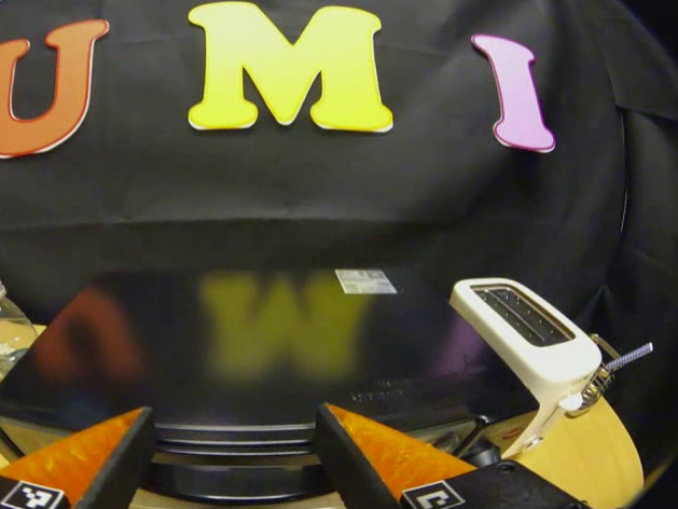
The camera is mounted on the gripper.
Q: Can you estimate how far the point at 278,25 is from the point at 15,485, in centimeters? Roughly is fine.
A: 65
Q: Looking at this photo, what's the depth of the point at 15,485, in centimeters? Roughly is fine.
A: 4
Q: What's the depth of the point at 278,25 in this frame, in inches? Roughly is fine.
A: 18
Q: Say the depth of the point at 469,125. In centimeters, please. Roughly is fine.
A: 58
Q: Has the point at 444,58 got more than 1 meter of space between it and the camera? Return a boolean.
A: false
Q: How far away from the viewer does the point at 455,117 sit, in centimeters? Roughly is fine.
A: 57
